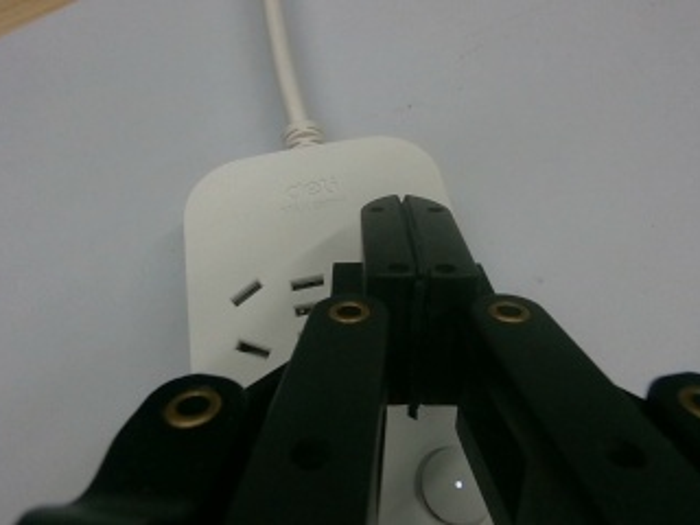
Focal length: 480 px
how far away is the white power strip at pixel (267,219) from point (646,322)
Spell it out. Eleven centimetres
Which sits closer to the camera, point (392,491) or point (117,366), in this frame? Point (392,491)
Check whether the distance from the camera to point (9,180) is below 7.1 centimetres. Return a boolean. False
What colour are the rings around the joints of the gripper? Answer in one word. Gold
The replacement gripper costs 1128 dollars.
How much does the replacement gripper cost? 1128 dollars
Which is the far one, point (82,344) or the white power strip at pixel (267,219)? Point (82,344)
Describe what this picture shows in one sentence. A black robotic gripper with its fingers closed is held over a white power strip lying on a pale, plain surface.
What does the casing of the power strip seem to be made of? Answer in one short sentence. It seems to be made of plastic.
